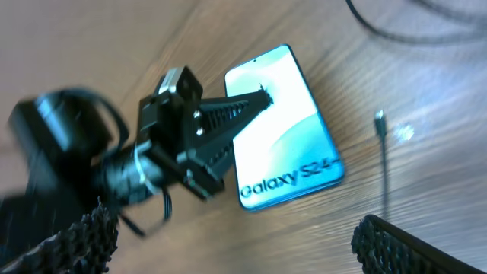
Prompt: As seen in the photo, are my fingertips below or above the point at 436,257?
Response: above

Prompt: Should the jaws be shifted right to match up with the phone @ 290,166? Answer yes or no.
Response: yes

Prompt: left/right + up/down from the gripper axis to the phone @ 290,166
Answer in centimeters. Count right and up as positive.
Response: [3.4, -2.2]

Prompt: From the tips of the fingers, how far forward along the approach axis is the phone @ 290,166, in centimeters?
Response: 8.0

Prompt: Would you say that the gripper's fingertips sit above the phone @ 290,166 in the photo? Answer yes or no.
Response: no

